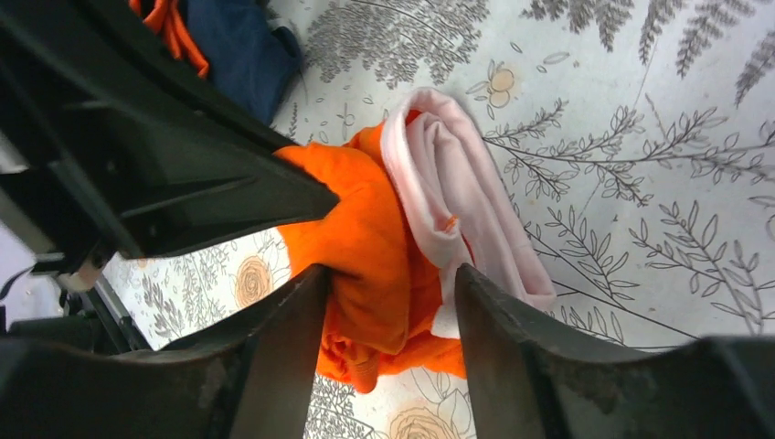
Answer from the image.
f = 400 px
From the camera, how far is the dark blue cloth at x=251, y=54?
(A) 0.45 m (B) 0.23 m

B

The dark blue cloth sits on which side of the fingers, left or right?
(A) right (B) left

B

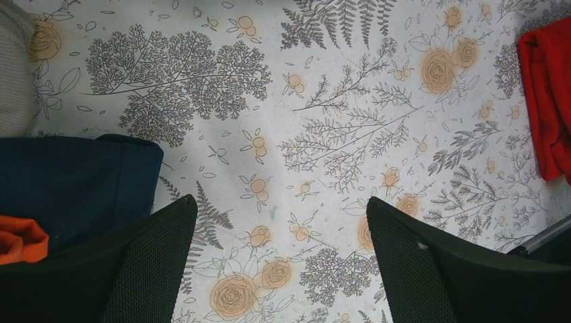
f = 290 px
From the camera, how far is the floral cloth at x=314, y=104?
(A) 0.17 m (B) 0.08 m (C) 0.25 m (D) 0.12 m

C

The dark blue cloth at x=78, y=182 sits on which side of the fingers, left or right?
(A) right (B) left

B

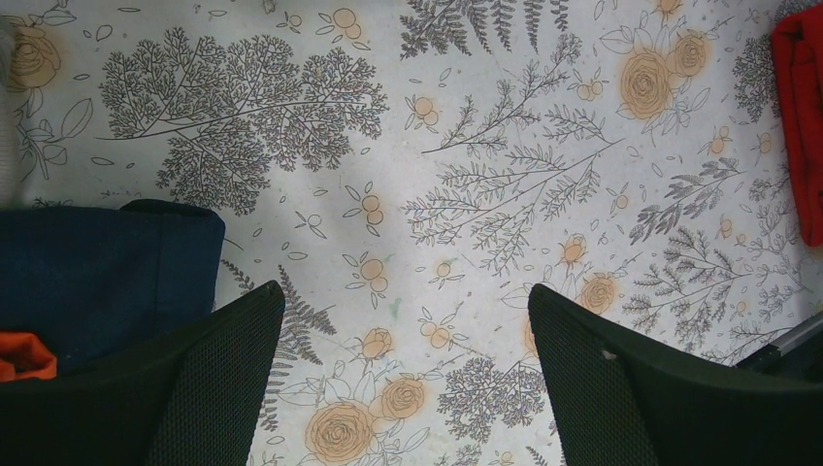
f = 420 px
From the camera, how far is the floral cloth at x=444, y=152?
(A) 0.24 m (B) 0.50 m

A

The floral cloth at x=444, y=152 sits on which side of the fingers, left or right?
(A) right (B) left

A

